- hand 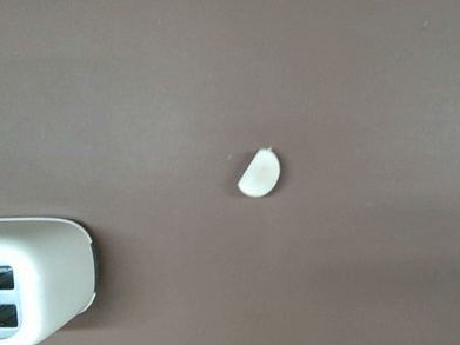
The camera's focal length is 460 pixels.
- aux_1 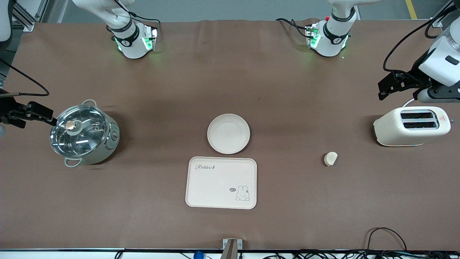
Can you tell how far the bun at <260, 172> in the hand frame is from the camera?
23.2 in
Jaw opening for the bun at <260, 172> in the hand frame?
1.7 in
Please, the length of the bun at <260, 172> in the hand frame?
2.6 in
